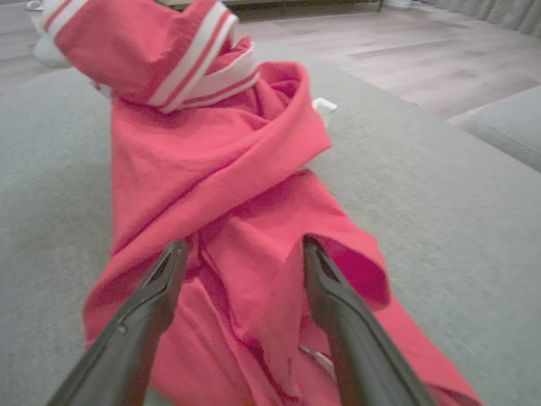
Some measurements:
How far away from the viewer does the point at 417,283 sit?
15.8 centimeters
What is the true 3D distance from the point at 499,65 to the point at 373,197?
253.2 centimeters
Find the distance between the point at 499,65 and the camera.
205.5 centimeters
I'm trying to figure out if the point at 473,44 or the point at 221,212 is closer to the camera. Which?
the point at 221,212
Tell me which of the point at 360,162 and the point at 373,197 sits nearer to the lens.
the point at 373,197
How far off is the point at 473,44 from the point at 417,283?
306.5 centimeters
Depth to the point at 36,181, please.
21.0 centimeters
